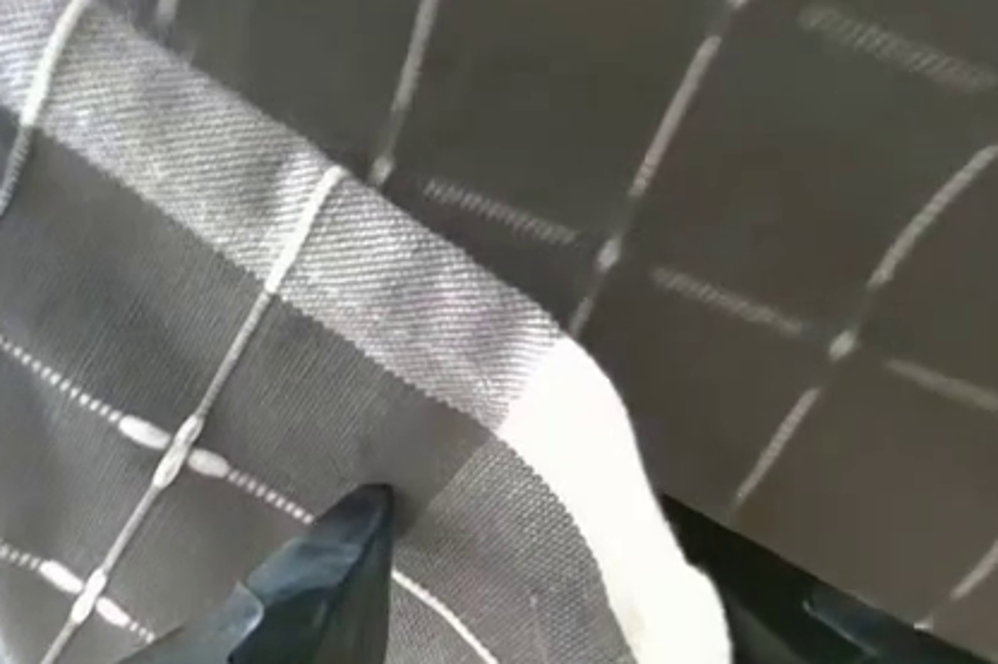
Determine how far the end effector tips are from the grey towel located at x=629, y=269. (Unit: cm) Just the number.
3.8
